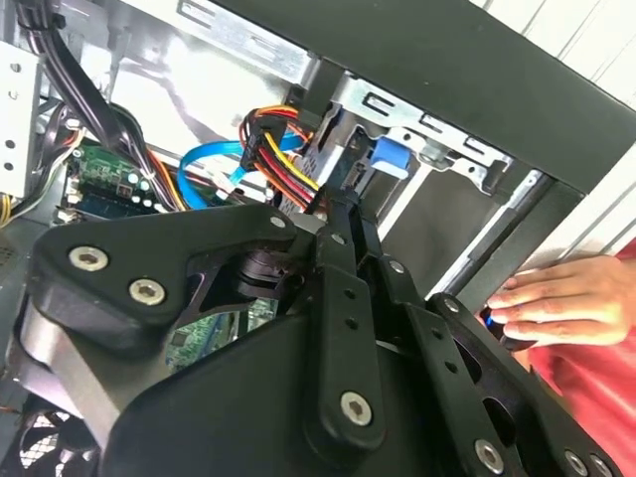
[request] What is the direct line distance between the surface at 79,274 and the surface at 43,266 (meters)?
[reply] 0.006 meters
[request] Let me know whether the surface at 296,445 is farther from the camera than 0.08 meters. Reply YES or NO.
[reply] NO
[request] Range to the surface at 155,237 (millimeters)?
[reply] 82 millimeters
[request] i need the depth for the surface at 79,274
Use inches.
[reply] 2.6 inches
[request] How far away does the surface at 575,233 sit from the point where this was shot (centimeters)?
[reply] 41.1 centimeters
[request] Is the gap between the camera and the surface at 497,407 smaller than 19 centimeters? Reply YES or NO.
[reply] YES
